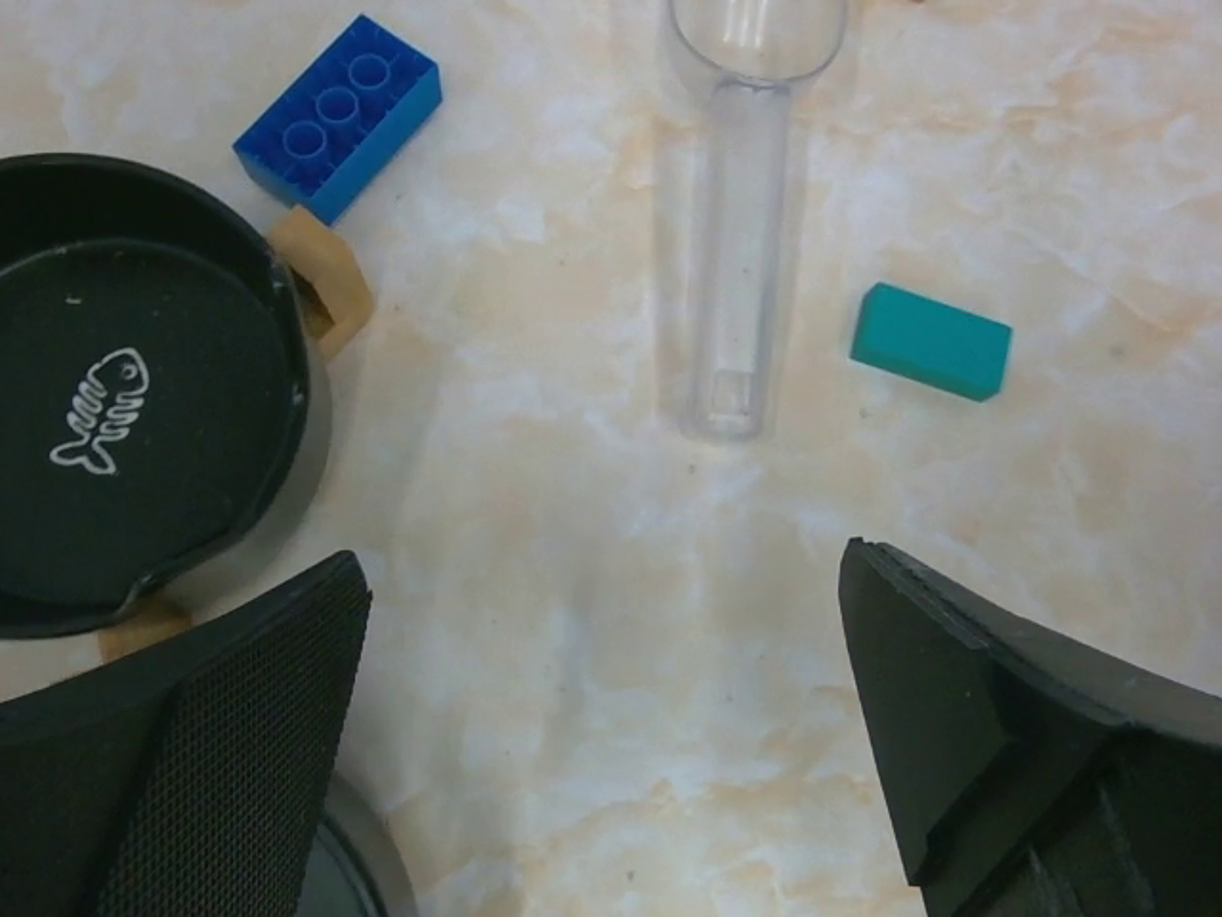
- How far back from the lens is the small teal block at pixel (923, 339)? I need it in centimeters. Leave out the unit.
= 27.7
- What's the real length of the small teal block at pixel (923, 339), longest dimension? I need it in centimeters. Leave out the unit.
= 5.3
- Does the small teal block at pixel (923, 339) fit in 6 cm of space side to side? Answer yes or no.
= Yes.
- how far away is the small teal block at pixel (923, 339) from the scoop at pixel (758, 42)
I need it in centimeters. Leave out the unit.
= 13.3
